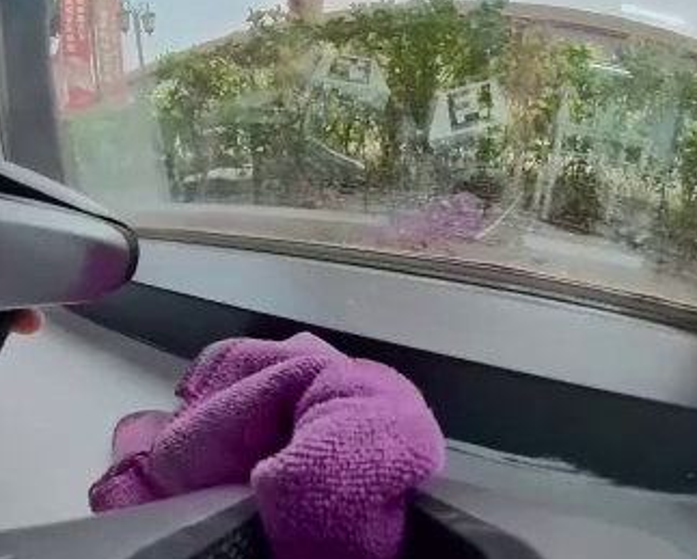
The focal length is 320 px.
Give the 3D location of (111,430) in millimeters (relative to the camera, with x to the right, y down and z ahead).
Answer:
(-128, 79, 142)

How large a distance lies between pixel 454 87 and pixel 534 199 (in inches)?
2.92

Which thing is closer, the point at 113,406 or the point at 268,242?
the point at 113,406

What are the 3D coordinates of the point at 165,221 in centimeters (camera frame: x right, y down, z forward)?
(-16.8, -5.6, 27.7)

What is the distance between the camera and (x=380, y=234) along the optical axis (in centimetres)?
20.5

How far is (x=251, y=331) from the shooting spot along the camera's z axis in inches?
5.99

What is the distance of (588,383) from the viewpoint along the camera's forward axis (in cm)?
9.8

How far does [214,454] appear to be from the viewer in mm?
99

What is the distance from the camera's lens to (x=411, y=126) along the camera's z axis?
0.582ft

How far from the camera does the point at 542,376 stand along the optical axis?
0.103 meters

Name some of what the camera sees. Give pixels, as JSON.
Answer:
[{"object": "glass", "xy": [411, 70]}]

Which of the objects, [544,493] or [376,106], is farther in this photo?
[376,106]

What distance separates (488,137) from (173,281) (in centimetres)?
19.4

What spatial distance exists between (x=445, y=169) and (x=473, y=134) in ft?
0.080

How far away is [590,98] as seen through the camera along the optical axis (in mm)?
134

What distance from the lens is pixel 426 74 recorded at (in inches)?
6.45

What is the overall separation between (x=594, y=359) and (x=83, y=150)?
49.5 cm

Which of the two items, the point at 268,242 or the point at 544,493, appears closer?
the point at 544,493
